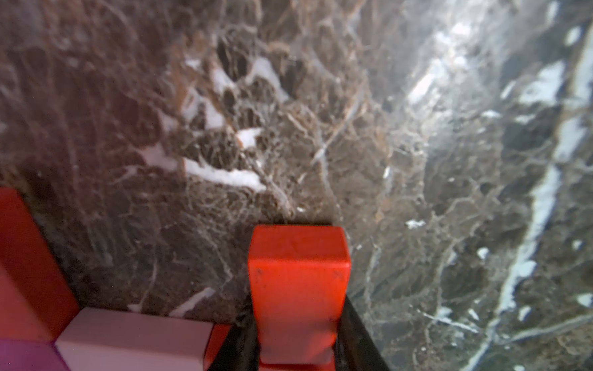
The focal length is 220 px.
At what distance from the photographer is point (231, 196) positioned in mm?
75

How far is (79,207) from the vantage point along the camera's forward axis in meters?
0.08

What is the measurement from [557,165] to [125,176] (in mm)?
134

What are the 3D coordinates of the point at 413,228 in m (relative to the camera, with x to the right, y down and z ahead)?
(0.041, 0.014, 0.080)

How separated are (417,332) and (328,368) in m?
0.05

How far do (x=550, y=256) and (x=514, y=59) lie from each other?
74 mm

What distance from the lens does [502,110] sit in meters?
0.06

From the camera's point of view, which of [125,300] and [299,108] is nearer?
[299,108]

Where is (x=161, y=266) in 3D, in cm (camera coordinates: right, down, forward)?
(-5.5, 3.1, 9.3)

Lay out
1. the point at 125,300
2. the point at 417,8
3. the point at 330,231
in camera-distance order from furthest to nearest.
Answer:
the point at 125,300 → the point at 330,231 → the point at 417,8

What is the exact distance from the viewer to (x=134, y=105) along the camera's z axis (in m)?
0.06

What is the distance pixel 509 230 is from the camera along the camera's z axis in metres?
0.08

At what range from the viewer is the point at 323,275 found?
0.212ft

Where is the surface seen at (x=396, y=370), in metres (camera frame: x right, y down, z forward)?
(0.055, 0.094, 0.126)

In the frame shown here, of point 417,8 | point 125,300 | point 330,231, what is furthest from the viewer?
point 125,300

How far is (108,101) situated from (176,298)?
8.0cm

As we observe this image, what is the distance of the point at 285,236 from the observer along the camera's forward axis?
0.226 ft

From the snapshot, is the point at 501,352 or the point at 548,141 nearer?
the point at 548,141

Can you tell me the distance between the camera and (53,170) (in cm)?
7.3

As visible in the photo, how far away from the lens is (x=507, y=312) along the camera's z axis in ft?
0.33

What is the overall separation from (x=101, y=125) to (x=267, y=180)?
5.0 cm
